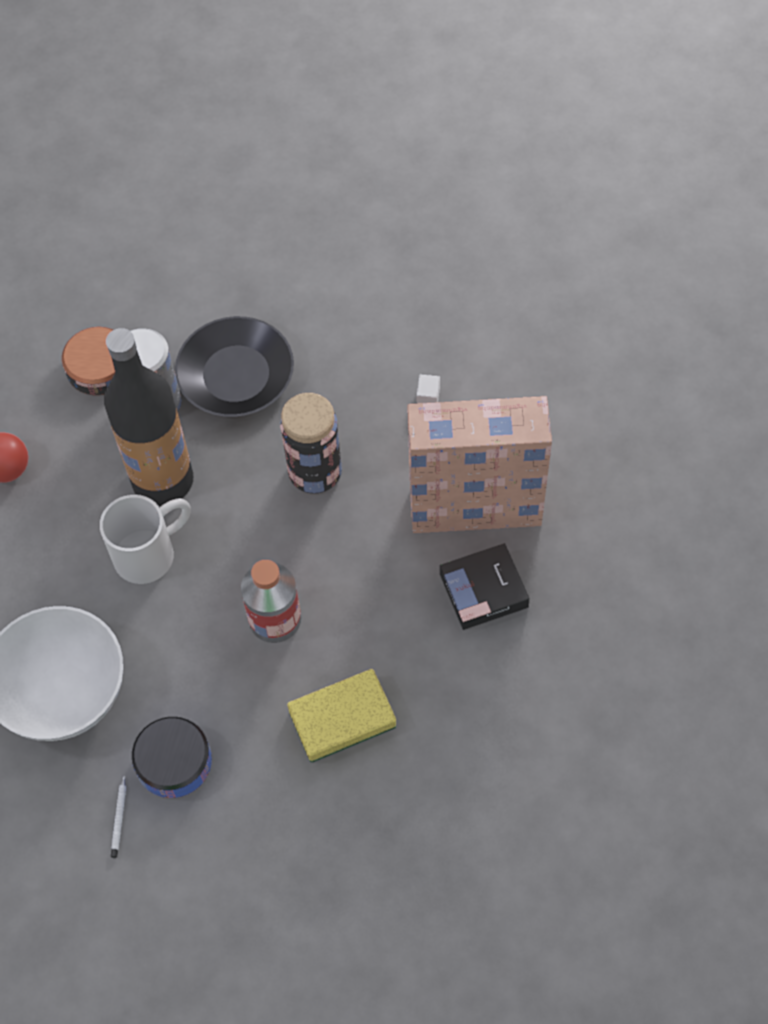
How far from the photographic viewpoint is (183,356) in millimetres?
2044

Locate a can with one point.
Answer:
[171,757]

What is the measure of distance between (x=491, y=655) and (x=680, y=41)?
3.184 feet

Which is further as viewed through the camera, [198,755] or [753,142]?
[753,142]

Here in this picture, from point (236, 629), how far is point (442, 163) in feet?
2.38

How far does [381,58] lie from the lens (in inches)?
90.16

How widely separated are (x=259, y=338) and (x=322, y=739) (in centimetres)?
54.7

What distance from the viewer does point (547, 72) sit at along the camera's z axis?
89.35 inches

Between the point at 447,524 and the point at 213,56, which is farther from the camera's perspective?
the point at 213,56

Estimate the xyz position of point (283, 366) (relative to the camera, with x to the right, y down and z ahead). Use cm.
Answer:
(-12.5, -18.1, 203.8)

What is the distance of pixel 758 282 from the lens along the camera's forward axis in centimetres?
209.5

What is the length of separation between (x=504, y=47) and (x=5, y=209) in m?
0.73

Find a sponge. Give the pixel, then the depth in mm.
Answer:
(341, 715), 1809 mm

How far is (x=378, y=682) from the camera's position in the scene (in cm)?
182.7

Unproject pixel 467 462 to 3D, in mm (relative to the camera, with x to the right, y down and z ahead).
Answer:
(92, -54, 1796)

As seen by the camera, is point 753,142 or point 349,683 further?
point 753,142

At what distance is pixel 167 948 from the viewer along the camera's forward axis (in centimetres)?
172.1

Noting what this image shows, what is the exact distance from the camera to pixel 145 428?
1808 mm

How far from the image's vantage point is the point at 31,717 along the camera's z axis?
6.024 feet
